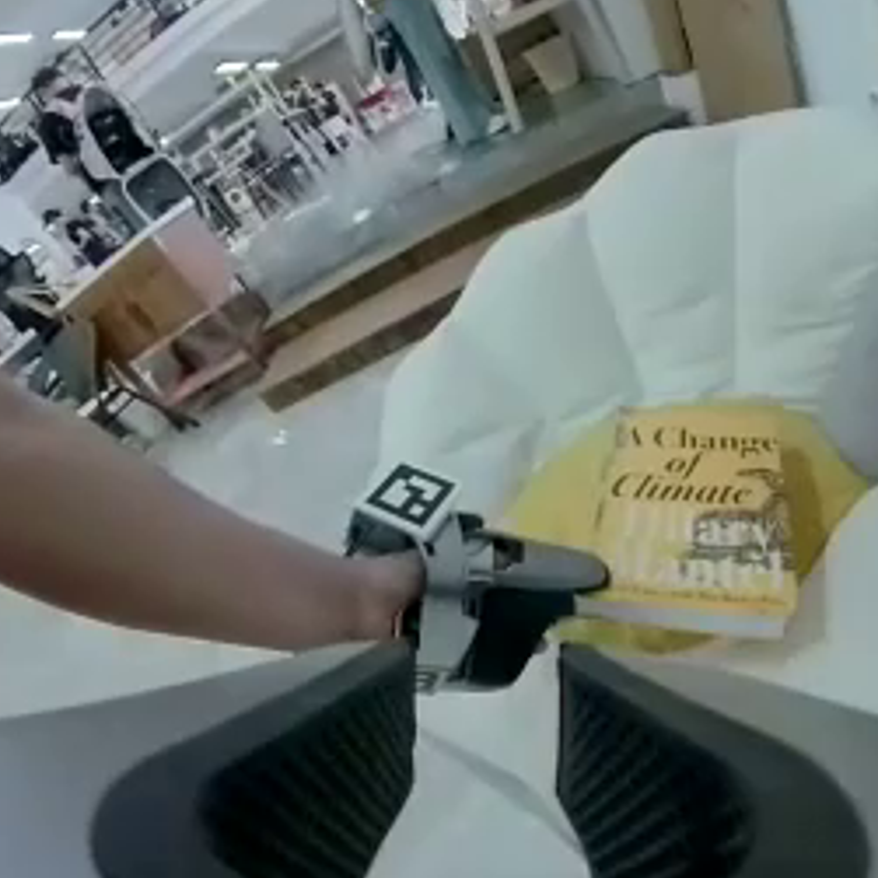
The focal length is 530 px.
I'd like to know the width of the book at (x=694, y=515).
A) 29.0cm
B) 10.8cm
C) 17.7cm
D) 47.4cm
C)
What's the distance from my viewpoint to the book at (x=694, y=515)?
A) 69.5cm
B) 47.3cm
B)
